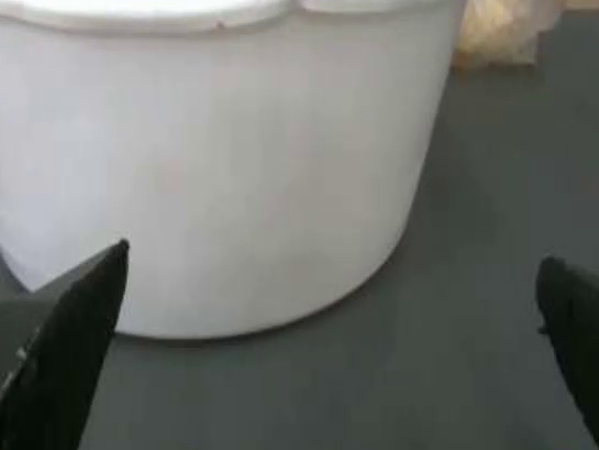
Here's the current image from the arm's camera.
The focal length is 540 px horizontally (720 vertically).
What's the depth of point (34,185) in this frame? Tell me briefly. About 16.3 cm from the camera.
Report the depth value at point (410,158). Tell me briefly. Depth: 20.1 cm.
So how far away from us is point (396,40) in this picture? Tell me briefly. I'd say 15.7 cm.
